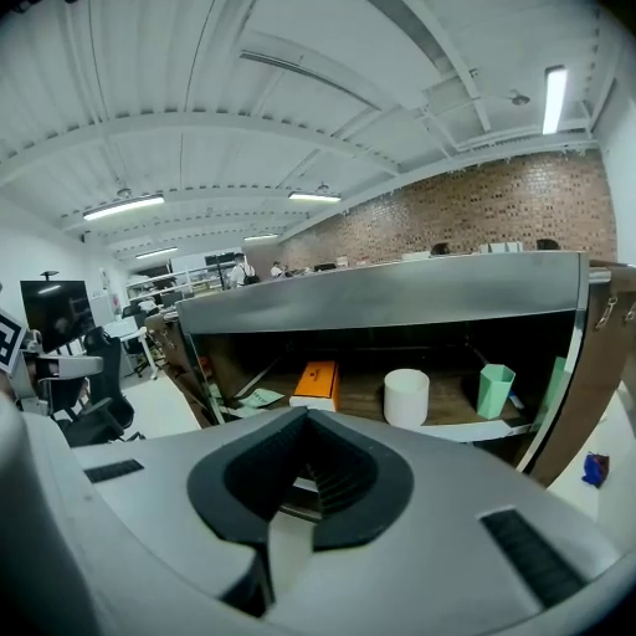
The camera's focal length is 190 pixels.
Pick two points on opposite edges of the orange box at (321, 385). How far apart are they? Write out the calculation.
Real size ≈ 8.9 cm
Endpoints: (297, 384), (338, 387)
Size in pixels = √((338 - 297)² + (387 - 384)²) = 41 px
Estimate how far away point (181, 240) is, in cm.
386.1
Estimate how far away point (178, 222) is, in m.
3.284
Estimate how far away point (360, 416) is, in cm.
36.4
